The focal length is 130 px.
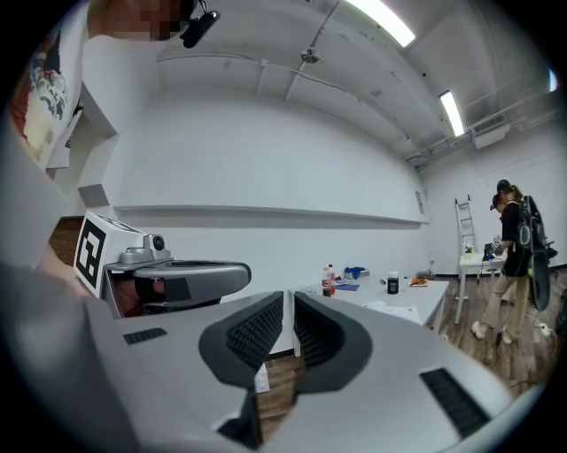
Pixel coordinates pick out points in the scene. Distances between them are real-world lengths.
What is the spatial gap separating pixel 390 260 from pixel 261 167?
7.721 feet

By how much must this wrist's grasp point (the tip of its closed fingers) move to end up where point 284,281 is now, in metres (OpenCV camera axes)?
(0.008, 0.484, 1.141)

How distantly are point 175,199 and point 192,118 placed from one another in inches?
38.30

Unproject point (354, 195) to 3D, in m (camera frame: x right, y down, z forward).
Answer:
(0.882, -0.399, 1.553)

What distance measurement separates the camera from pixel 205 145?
1.058 meters

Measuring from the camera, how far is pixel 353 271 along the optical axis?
54.80 inches

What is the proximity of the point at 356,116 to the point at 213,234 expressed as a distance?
2.813 metres

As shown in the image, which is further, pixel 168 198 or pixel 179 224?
pixel 179 224

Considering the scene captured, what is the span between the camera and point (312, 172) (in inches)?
54.27

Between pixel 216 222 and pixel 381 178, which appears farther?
pixel 381 178

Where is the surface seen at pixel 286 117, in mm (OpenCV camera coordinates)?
(24, -1399, 1432)

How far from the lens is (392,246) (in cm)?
192.4

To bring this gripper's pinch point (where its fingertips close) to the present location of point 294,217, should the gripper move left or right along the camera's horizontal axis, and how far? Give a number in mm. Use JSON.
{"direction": "right", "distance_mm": 111}

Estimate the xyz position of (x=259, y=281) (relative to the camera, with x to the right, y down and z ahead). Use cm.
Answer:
(-23.4, 50.7, 116.8)

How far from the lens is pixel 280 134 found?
4.406ft

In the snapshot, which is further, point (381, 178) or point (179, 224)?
point (381, 178)

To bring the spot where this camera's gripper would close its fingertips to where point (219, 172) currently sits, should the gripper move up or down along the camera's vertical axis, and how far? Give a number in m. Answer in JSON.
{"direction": "up", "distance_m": 0.537}

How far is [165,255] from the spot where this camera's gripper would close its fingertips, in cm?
14.5

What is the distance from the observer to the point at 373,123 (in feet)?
6.038

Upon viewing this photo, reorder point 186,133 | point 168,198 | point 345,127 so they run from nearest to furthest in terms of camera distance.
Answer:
1. point 168,198
2. point 186,133
3. point 345,127

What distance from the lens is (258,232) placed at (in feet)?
4.107

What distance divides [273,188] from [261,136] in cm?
62.4

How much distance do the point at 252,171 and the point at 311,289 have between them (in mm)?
1226

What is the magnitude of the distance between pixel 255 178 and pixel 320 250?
3.287 ft

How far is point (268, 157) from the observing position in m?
1.241

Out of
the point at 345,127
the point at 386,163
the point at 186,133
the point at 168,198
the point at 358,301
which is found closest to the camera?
the point at 358,301

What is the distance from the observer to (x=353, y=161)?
1.698 metres
